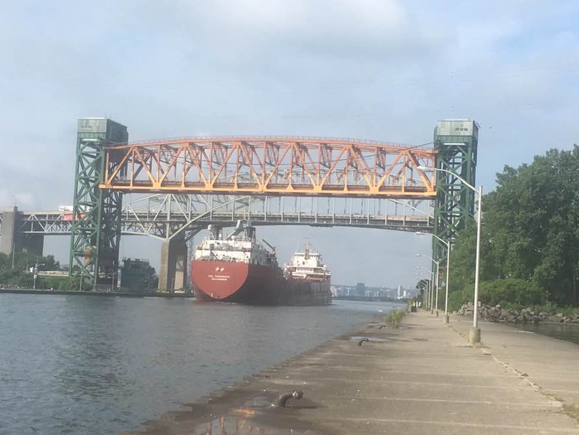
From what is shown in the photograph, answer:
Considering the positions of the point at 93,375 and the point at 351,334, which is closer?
the point at 93,375

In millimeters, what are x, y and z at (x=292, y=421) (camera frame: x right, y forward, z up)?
(49, 13081, -3372)

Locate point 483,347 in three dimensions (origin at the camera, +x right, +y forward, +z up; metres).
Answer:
(7.60, 31.12, -5.10)

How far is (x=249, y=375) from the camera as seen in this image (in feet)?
76.6

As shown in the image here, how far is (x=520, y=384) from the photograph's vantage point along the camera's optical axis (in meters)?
18.3

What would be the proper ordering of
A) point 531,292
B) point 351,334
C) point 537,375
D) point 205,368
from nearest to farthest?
point 537,375, point 205,368, point 351,334, point 531,292

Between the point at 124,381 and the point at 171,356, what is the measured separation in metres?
7.56

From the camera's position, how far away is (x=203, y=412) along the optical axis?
14.6 m

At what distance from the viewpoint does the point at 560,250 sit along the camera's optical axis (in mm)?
68143

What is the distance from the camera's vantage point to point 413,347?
103ft

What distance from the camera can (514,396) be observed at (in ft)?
53.5

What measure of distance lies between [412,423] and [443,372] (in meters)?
8.76

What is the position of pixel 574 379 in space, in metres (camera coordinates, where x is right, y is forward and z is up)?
(7.09, 19.72, -4.02)

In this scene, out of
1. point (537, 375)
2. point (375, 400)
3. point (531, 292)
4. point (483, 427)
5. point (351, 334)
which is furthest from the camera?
point (531, 292)

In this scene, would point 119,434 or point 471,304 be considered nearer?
point 119,434

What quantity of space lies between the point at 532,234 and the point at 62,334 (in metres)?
45.1

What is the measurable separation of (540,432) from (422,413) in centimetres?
246

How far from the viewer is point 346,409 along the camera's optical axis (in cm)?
1445

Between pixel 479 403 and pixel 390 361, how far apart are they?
9541 mm

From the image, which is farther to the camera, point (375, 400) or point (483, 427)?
point (375, 400)

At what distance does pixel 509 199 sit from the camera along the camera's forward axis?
69.5 m

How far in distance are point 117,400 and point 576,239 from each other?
190 feet

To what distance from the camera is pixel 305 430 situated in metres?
12.3
